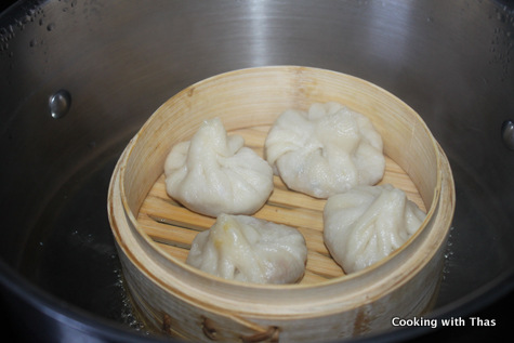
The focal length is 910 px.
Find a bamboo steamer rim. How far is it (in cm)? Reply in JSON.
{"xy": [278, 290], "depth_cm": 46.6}
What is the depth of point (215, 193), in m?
0.554
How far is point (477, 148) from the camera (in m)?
0.632
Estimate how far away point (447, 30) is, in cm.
62.9
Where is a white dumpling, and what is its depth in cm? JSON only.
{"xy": [325, 149], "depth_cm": 57.6}
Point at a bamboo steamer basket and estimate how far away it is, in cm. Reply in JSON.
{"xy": [323, 280], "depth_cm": 53.7}
